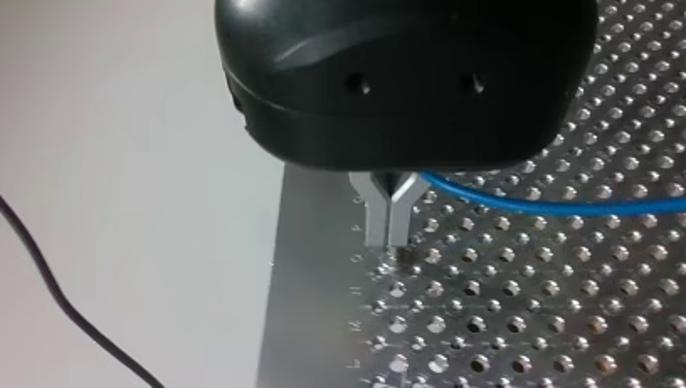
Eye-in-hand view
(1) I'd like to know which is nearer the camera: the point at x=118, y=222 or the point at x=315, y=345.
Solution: the point at x=315, y=345
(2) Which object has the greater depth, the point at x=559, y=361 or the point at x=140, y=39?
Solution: the point at x=140, y=39
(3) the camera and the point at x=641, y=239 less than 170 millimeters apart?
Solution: no
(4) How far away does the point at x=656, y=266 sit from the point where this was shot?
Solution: 269 millimeters
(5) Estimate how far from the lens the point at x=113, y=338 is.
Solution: 283 millimeters
